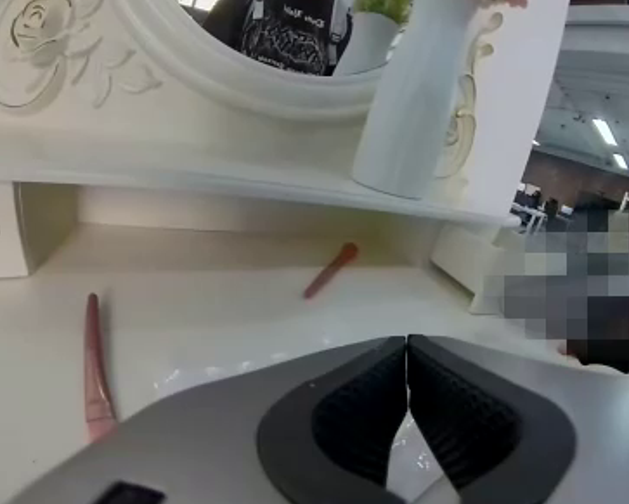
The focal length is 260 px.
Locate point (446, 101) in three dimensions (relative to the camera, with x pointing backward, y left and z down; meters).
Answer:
(-0.212, -0.125, -0.154)

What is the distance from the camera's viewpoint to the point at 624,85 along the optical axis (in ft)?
3.685

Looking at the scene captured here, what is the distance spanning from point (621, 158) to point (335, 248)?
497.9 cm

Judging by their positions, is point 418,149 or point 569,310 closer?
point 569,310

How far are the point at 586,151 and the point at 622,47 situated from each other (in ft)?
8.302

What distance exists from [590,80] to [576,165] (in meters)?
2.023

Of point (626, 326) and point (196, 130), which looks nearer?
point (626, 326)

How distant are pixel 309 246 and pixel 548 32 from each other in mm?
720

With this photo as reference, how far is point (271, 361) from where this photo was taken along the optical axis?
0.548 feet

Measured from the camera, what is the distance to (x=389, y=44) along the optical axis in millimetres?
298

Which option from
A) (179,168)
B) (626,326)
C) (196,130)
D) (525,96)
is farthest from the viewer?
(525,96)

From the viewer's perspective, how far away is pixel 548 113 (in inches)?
95.17

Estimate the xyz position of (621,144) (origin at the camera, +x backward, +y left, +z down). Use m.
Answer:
(-1.859, -4.345, -1.514)

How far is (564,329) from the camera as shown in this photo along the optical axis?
9.7 centimetres

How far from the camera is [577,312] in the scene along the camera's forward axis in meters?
0.089

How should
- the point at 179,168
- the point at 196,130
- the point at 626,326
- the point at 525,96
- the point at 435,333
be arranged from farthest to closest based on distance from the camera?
1. the point at 525,96
2. the point at 196,130
3. the point at 435,333
4. the point at 179,168
5. the point at 626,326

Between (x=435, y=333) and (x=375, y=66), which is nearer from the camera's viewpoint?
(x=435, y=333)

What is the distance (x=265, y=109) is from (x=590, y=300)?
1.010 feet

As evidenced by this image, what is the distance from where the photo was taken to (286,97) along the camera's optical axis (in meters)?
0.250

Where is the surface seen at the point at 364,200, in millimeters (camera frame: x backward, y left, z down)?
(-225, -43, -46)

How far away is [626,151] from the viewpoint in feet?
6.087

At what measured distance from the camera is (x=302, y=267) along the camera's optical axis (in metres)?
0.275

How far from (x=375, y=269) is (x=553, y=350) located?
0.707ft
